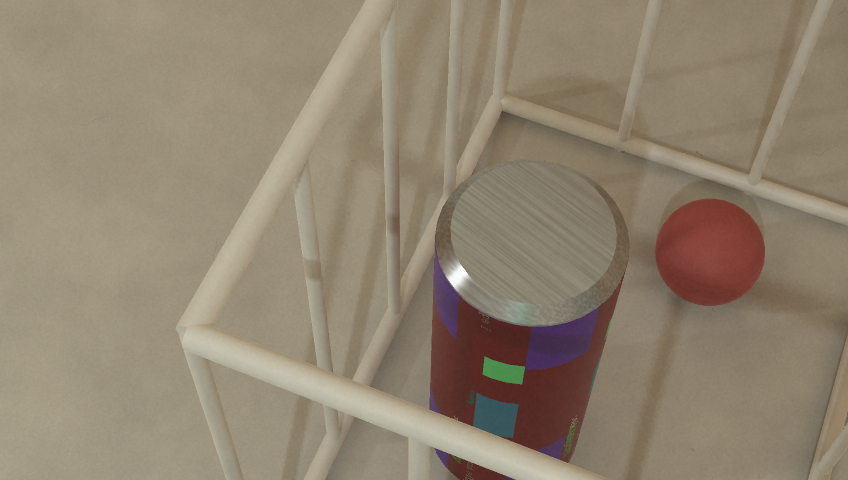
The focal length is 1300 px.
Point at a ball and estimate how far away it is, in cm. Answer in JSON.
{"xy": [710, 252], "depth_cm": 46.2}
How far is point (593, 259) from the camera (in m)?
0.346
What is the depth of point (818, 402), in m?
0.472
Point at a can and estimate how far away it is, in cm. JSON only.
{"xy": [523, 304], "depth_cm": 33.9}
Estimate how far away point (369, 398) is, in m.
0.270
